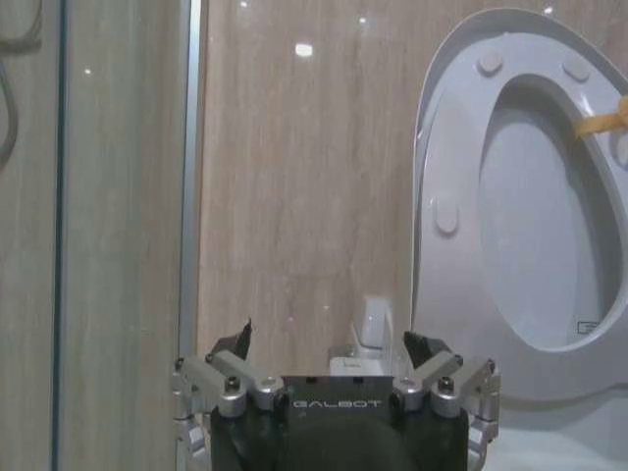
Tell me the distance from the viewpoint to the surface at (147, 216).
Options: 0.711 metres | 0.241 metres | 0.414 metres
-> 0.711 metres
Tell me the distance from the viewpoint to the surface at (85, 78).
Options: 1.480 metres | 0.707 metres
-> 0.707 metres
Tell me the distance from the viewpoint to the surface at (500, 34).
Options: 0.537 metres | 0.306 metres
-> 0.537 metres
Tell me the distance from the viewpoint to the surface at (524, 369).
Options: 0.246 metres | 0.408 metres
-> 0.408 metres
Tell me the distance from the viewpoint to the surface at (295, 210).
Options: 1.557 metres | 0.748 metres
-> 0.748 metres
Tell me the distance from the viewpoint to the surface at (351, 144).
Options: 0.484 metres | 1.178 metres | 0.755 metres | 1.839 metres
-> 0.755 metres
